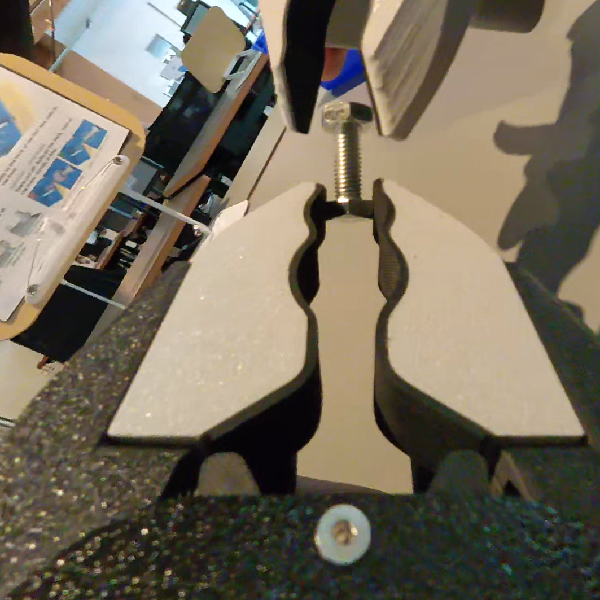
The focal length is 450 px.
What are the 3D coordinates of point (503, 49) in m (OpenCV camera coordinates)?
(0.124, -0.152, 0.241)

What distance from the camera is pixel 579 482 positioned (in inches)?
2.37

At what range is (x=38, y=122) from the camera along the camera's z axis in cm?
60.9

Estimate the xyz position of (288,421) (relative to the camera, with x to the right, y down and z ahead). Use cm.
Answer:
(-0.1, 1.8, 7.5)

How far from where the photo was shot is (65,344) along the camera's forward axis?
2.756 meters

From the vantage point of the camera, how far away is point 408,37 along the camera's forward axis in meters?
0.092

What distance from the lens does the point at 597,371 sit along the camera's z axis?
7.2 centimetres

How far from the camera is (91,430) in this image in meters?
0.071

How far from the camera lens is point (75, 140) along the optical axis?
61.7cm

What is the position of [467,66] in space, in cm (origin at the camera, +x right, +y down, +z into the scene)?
(11.2, -15.5, 26.9)

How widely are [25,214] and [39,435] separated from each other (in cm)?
62.6

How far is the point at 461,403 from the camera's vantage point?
69 mm

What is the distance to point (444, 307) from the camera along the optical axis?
8.4 cm
